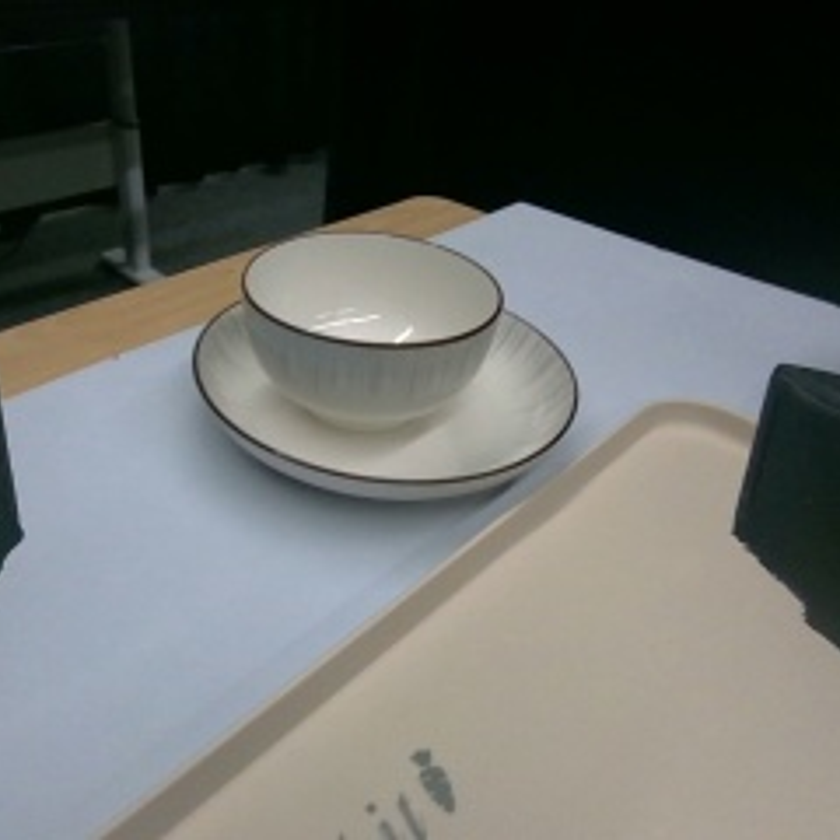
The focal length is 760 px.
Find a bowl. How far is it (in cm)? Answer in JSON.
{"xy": [369, 306], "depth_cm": 38.8}
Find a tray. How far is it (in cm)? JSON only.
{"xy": [596, 691], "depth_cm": 25.3}
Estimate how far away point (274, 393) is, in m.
0.379
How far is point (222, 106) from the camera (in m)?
2.429
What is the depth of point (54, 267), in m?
2.015
